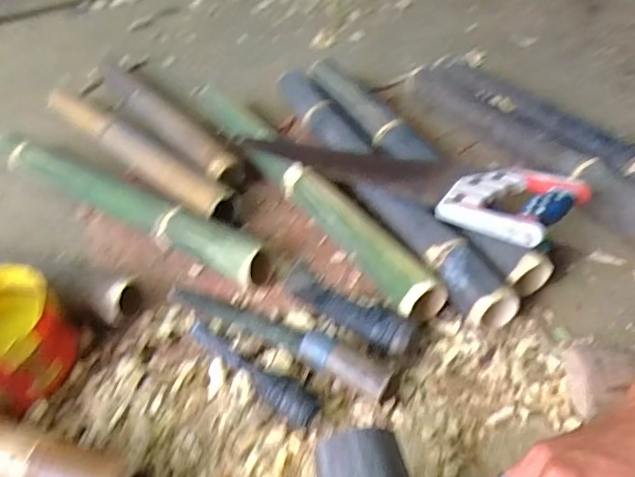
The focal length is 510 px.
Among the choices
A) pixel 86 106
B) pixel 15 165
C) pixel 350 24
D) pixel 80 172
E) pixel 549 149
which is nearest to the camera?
pixel 549 149

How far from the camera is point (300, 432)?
50.8 cm

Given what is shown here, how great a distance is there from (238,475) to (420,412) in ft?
0.62

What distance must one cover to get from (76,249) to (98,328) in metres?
0.20

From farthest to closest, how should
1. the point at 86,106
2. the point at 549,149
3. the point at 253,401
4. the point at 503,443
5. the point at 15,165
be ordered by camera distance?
1. the point at 86,106
2. the point at 15,165
3. the point at 549,149
4. the point at 253,401
5. the point at 503,443

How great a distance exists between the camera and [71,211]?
31.70 inches

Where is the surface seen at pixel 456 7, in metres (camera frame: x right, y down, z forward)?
(0.343, -0.569, 1.249)

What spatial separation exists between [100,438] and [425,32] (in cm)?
107.6

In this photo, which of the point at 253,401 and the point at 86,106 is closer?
the point at 253,401

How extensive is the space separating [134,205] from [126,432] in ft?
1.16

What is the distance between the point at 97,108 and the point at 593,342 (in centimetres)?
98.1

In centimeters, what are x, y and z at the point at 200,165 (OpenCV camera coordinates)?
(-18.5, -11.5, 80.1)

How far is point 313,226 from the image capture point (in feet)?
2.35

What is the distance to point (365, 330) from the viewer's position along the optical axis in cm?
56.5

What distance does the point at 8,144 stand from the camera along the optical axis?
920 mm

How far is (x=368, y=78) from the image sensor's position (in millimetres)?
1045

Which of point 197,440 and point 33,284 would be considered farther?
point 33,284

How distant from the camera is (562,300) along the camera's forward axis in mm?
587

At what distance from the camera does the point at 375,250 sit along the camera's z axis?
0.60 metres

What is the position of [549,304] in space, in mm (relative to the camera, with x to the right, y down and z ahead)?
(267, 76, 584)

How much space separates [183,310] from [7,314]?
0.717 feet

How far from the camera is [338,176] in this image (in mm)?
708

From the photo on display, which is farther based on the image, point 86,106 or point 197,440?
point 86,106
